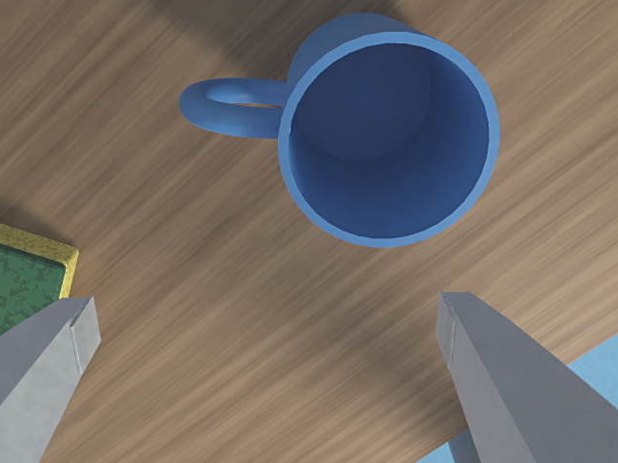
Of the point at (616, 325) and the mug at (367, 128), the one in front from the camera's view is the mug at (367, 128).
Looking at the point at (352, 318) and the point at (267, 37), the camera sits closer to the point at (267, 37).
The camera sees the point at (183, 153) at a depth of 27.1 cm.
Measured in 3D, the distance from the point at (432, 377) to the mug at (367, 128) is 14.5 cm.
The camera is separated from the point at (322, 37) by 20.9 cm.
Relative to the camera, the point at (432, 377) is deeper than the point at (7, 40) by 7.2 cm.
